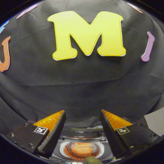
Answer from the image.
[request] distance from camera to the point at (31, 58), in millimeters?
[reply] Around 301 millimeters
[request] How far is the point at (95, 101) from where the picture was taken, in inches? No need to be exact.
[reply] Around 22 inches
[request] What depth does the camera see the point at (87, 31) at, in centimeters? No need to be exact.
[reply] Around 23 centimeters
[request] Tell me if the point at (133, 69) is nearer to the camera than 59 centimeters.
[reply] Yes
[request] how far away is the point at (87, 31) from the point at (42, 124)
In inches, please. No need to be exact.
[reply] Around 14 inches
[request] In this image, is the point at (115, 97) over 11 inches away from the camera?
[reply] Yes
